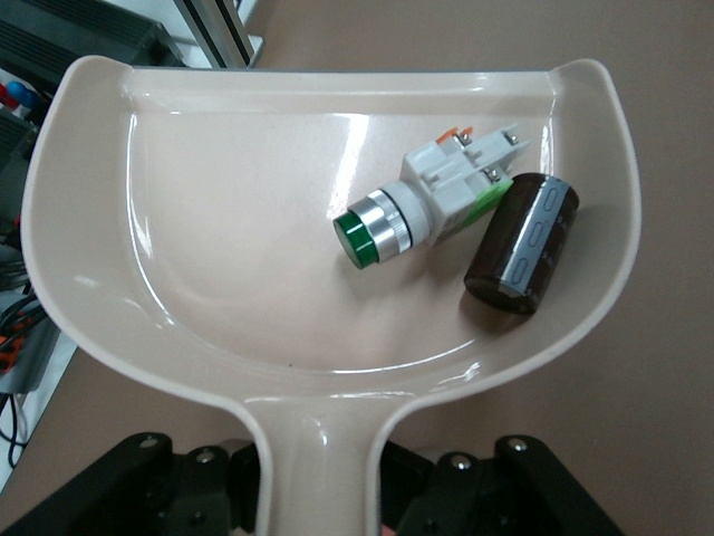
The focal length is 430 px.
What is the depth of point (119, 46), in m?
0.50
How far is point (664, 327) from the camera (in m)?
0.37
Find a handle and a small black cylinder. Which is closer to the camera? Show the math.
Handle: pixel (320, 446), depth ≈ 12.0 cm
Small black cylinder: pixel (517, 257), depth ≈ 16.6 cm
Compare the depths: 12.0 < 16.6
Answer: handle
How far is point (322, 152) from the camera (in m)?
0.21
